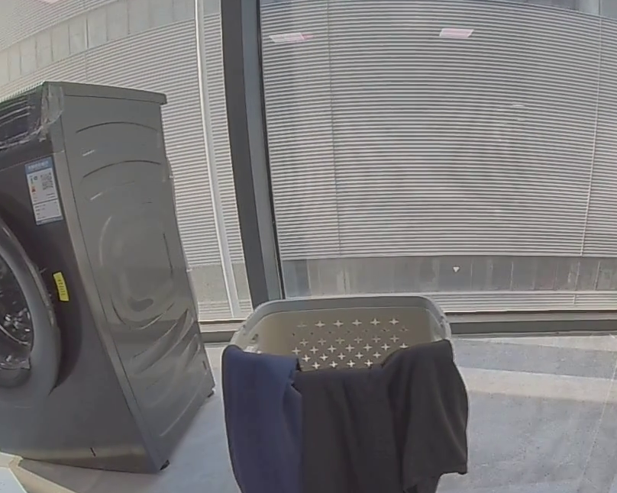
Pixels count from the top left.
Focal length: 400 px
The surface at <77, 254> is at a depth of 70.8 centimeters.
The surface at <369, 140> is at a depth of 134.5 centimeters.
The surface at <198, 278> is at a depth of 156.0 centimeters.
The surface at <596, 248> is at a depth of 126.5 centimeters.
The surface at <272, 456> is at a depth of 59.6 centimeters.
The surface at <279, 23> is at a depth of 130.5 centimeters.
